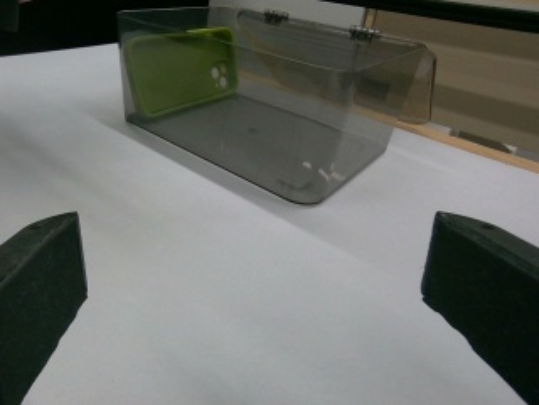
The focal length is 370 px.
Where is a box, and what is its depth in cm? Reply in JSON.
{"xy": [273, 91], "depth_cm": 24.2}
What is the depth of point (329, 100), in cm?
22.7
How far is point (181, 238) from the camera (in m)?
0.229
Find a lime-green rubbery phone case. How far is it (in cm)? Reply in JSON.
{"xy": [181, 70], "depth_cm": 29.0}
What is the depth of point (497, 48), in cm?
113.6
